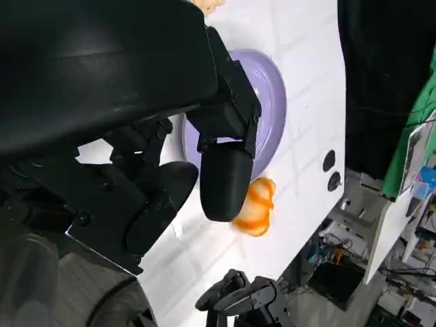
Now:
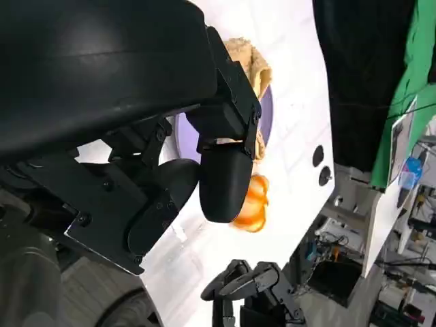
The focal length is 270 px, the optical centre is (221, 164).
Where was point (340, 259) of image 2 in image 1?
[343, 262]
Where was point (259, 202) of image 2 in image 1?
[264, 206]
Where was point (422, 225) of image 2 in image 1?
[430, 235]
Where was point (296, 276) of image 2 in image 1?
[296, 277]
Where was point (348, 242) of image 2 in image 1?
[352, 245]
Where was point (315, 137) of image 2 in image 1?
[328, 141]
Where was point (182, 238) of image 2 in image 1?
[182, 239]
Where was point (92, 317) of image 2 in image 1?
[92, 300]
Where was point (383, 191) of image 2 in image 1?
[394, 200]
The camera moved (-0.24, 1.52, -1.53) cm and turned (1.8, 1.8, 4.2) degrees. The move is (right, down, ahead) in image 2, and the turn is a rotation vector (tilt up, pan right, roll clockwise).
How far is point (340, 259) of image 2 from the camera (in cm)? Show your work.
Same point in image 1: (343, 262)
Lens distortion: small
Corrected for the turn = (343, 262) rotated by (-1.8, -1.8, -4.2) degrees = (341, 261)
Disparity in y = 261 - 259 = 2 px, too small to triangulate
Depth by eye ≈ 238.2 cm
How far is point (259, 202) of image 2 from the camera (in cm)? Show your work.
Same point in image 1: (264, 206)
Lens distortion: small
Corrected for the turn = (264, 206) rotated by (-1.8, -1.8, -4.2) degrees = (259, 212)
Disparity in y = 212 - 202 = 10 px
Pixels from centre = 212 - 164 = 48 px
Depth = (focal length × move down - pixels from centre × move ahead) / disparity = (270 × 1.52 - 48 × (-1.53)) / 10 = (410.4 - (-73.44)) / 10 = 483.84 / 10 = 48.4 cm
